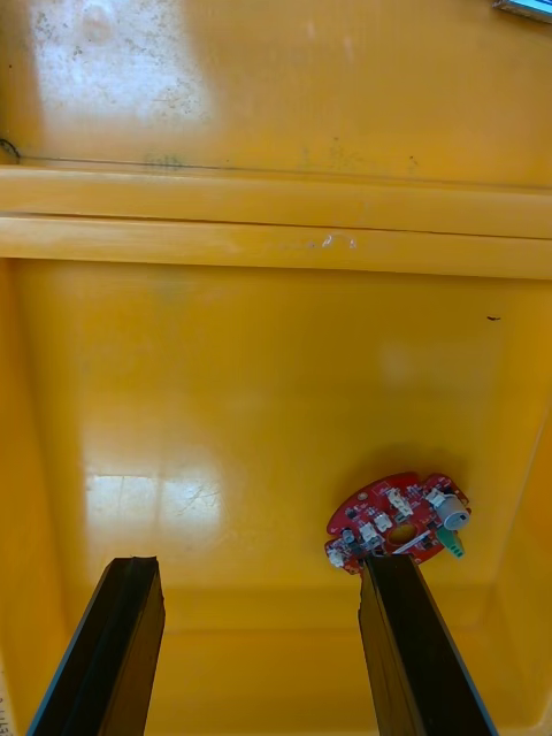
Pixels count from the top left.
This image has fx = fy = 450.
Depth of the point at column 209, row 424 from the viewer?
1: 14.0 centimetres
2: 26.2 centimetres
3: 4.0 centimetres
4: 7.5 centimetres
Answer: 2: 26.2 centimetres
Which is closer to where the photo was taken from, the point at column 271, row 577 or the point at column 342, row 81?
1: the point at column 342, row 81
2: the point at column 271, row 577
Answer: 1: the point at column 342, row 81
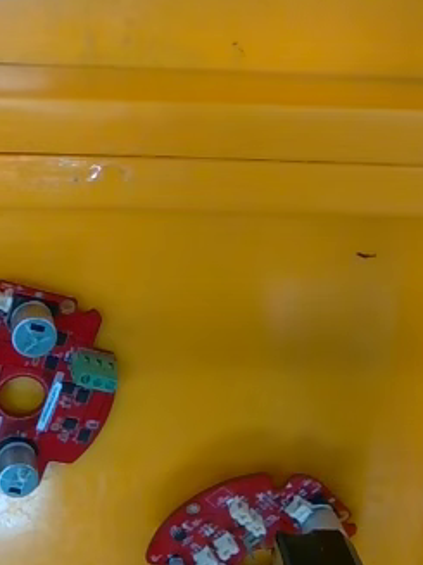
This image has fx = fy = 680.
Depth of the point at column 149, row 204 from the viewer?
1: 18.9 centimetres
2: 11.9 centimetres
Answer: 1: 18.9 centimetres
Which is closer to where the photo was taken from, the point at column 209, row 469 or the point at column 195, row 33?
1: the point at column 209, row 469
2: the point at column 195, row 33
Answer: 2: the point at column 195, row 33
